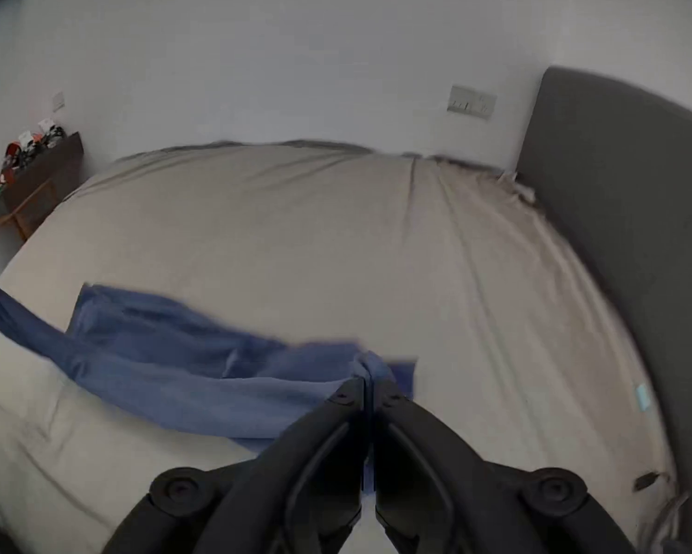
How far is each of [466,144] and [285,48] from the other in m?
0.758

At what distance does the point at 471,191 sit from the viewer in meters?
0.721

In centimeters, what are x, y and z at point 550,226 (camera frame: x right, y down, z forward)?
(59.5, -14.9, 60.8)

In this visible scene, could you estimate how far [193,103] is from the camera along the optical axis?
0.830 m

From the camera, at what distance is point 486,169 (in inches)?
34.48

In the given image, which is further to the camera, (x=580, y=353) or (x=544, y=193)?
(x=544, y=193)

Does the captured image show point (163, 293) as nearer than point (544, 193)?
Yes

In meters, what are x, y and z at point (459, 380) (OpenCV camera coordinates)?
(0.148, 0.138, 0.312)

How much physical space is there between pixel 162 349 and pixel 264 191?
1.597 feet

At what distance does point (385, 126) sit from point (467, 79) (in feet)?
1.155

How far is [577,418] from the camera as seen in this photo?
24.3 cm

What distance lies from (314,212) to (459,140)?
67.1 centimetres

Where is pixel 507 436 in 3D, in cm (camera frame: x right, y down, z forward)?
(19.7, 20.2, 24.8)

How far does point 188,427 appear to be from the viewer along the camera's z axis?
0.772ft

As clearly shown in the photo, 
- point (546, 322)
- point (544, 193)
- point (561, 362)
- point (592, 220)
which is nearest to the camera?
point (561, 362)

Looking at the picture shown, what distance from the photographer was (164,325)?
33.5cm

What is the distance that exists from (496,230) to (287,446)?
2.152ft

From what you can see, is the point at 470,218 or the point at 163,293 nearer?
the point at 163,293

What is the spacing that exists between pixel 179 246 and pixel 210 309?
0.700ft

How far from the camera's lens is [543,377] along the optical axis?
300 mm

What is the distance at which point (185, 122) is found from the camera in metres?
0.891

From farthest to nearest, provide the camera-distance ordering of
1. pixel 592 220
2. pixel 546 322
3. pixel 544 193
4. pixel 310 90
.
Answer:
pixel 310 90 → pixel 544 193 → pixel 592 220 → pixel 546 322

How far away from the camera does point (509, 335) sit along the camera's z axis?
358 mm
